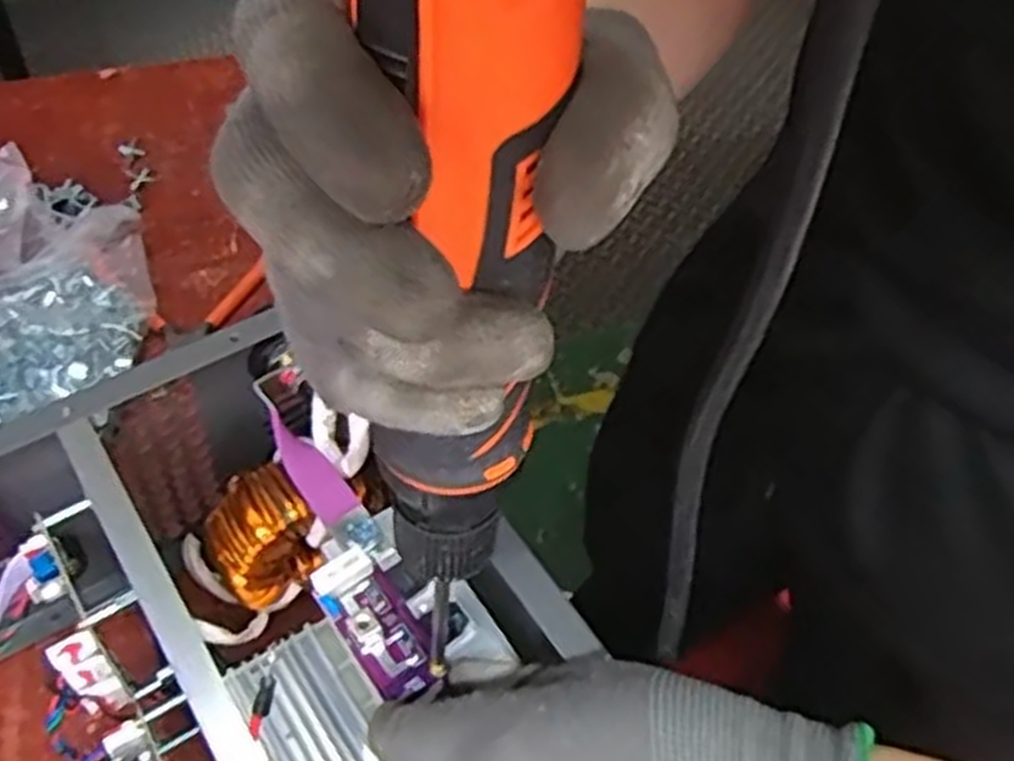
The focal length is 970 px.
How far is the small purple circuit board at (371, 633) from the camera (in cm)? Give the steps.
Edge pixels: (331, 559), (423, 691)
Actual size ≈ 6.0 cm
Size in the image = √((423 - 331)² + (691 - 559)²) = 161 px
Depth = focal length × actual size / size in the image = 970 × 6.0 / 161 = 36.1 cm
